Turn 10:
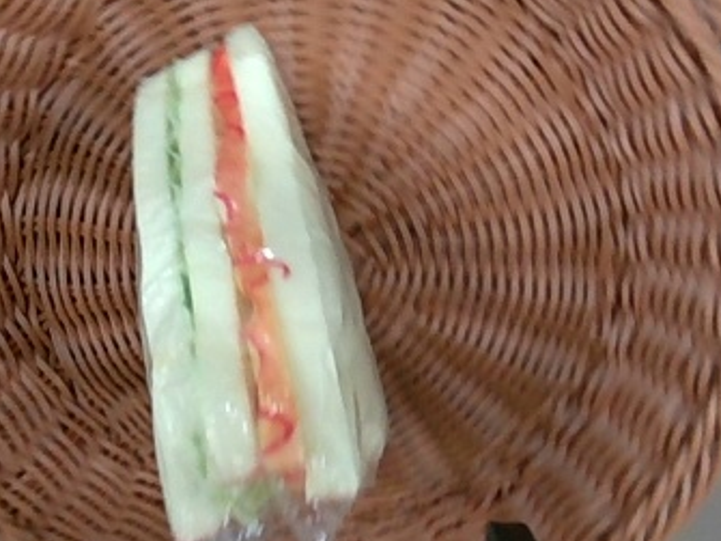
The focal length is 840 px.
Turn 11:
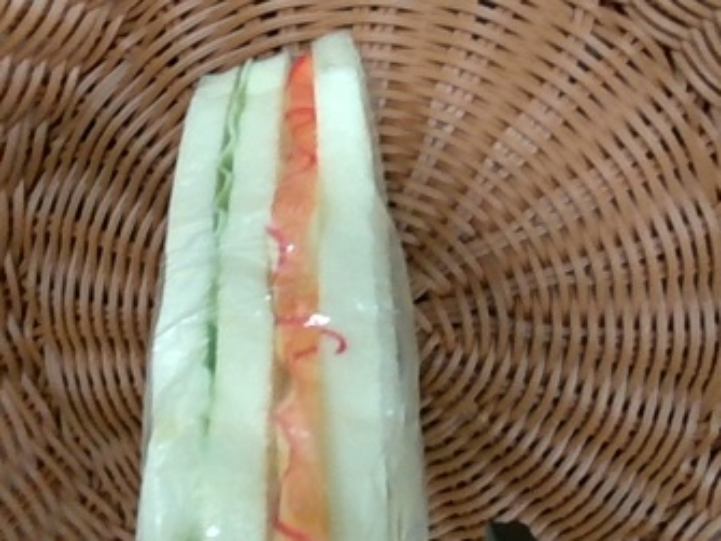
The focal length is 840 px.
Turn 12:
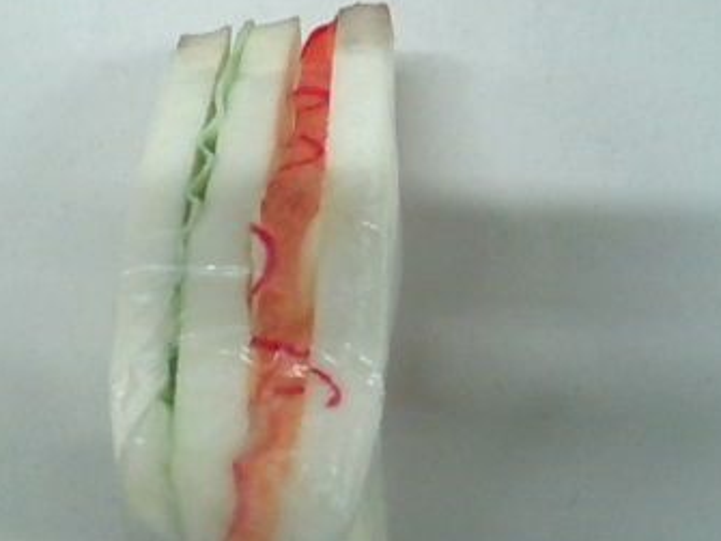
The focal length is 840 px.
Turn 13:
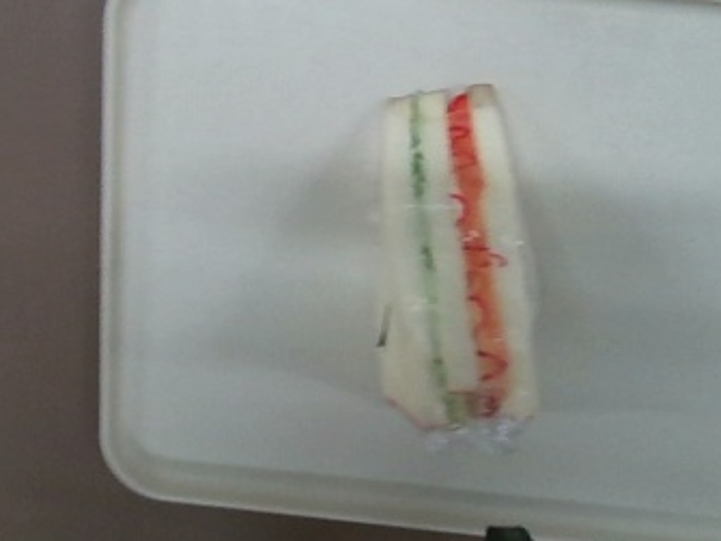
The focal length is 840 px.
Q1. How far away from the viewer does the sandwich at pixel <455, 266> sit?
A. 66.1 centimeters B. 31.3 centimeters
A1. B

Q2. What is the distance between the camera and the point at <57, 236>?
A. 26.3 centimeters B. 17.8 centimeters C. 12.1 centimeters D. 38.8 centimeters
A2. D

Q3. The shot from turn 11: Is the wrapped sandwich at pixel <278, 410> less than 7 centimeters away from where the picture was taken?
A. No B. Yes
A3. A

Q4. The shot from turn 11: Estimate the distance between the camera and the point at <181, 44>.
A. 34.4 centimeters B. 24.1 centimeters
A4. B

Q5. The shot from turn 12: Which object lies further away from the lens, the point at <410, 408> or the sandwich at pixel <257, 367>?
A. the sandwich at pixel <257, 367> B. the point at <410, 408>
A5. B

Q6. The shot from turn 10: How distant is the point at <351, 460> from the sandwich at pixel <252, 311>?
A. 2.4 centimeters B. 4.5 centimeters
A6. B

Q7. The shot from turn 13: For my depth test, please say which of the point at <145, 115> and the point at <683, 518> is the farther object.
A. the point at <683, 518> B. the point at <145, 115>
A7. A

